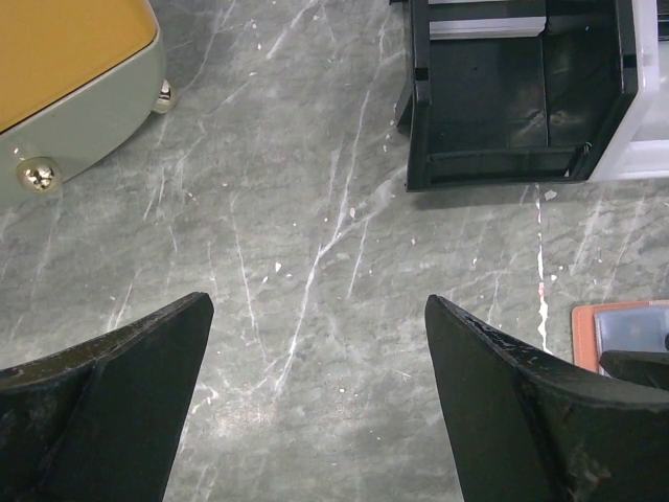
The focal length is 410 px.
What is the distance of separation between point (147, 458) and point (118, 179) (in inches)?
10.07

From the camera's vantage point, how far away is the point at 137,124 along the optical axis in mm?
267

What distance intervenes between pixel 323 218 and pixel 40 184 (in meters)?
0.179

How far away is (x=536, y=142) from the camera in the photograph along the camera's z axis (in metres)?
0.295

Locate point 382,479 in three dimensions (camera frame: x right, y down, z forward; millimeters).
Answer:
(36, 167, 301)

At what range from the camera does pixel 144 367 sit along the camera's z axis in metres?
0.098

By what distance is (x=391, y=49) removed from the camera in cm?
29.9

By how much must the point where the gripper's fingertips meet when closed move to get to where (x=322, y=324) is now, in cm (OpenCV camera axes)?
(-0.9, 3.3, 15.2)

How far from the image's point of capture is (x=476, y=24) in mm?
287

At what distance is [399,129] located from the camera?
299mm

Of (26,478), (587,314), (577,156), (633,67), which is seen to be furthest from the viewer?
(587,314)

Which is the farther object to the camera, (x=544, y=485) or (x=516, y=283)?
(x=516, y=283)

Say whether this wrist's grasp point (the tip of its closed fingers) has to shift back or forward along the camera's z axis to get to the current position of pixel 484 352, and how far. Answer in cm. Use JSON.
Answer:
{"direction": "back", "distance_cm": 5.5}

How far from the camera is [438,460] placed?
0.299 meters

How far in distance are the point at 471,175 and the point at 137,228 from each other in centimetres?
24.2

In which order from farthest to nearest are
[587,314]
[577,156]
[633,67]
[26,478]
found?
[587,314], [577,156], [633,67], [26,478]

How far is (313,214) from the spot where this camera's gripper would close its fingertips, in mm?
159

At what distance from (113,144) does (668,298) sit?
0.406m

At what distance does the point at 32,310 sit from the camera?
0.306 m

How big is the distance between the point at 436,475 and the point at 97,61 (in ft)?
1.103

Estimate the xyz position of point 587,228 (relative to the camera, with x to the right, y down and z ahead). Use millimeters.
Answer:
(186, -18, 296)

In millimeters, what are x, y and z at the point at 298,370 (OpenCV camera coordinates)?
(-26, 86, 301)

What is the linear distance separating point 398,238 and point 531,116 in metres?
0.131

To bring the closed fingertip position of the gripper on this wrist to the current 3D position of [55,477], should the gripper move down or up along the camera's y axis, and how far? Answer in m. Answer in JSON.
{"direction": "down", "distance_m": 0.020}

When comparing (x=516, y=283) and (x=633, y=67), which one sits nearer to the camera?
(x=633, y=67)

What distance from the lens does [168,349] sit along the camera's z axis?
0.369 feet

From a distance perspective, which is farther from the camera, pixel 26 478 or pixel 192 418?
pixel 192 418
